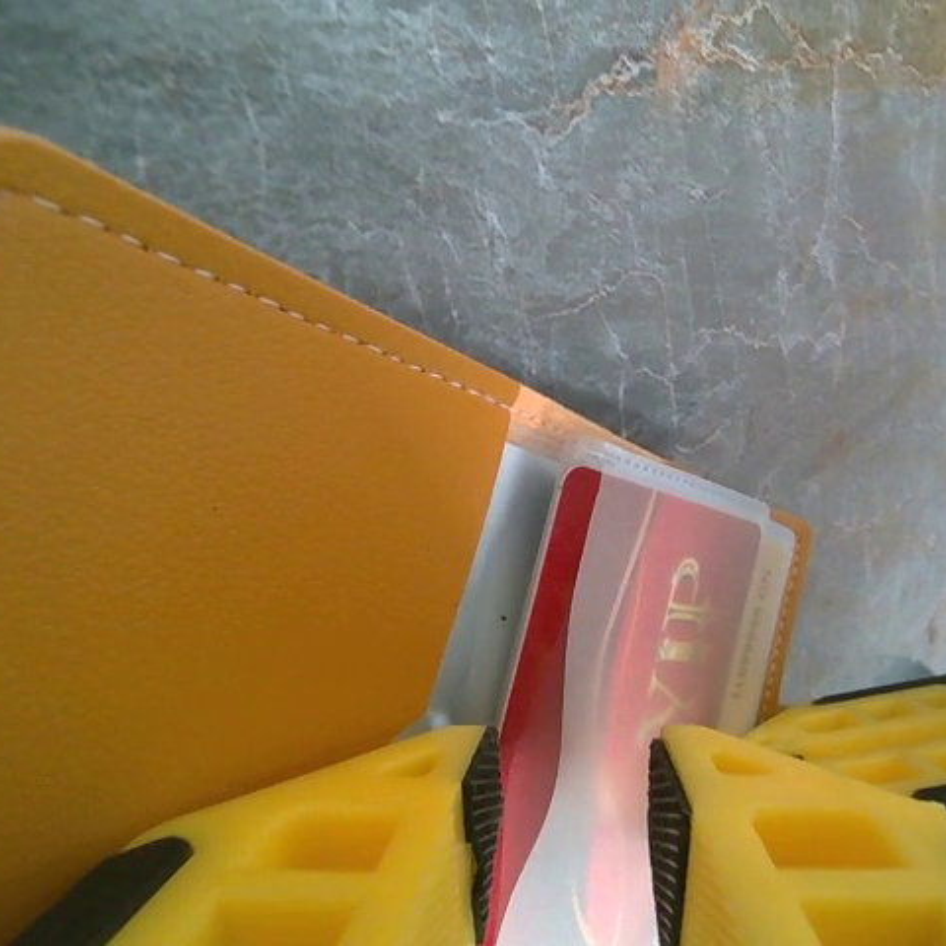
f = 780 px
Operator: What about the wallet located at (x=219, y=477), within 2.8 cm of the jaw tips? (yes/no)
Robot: No.
